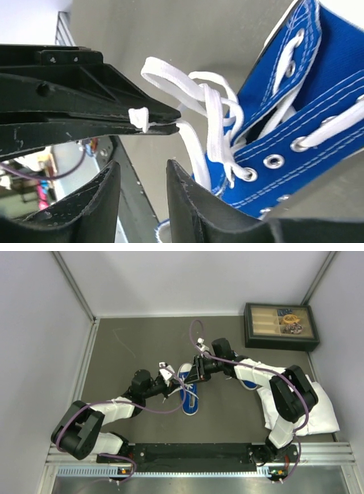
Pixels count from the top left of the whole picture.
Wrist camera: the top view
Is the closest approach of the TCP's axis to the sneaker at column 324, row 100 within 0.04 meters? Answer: no
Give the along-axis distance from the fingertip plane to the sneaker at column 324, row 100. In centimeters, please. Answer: 0.7
